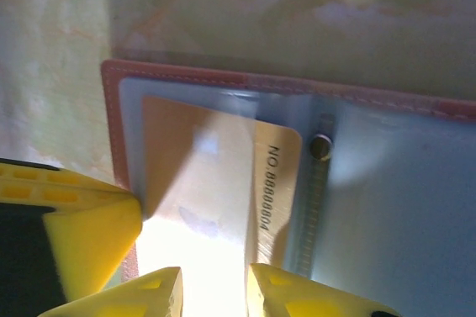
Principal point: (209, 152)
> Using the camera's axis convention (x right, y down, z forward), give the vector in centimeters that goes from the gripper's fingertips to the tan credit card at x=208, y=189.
(-0.2, -2.5, 1.2)
